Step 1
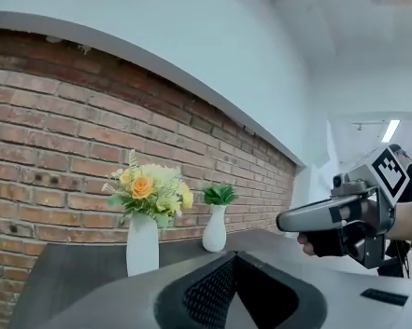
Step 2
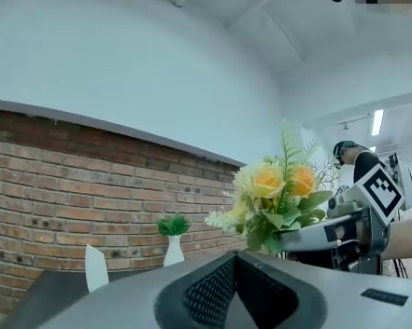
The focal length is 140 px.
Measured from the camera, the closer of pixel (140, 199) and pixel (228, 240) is pixel (140, 199).
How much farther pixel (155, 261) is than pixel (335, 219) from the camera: 55.1 centimetres.
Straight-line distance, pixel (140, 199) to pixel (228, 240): 67.6 centimetres.
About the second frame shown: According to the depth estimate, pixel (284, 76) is 186.3 centimetres from the camera.
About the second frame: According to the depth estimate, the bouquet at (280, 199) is 12.3 centimetres from the camera.
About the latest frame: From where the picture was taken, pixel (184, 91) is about 86.0 centimetres away.
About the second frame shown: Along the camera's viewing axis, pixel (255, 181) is 12.7 centimetres out.
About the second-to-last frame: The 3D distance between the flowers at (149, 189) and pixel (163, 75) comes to 50.2 centimetres.
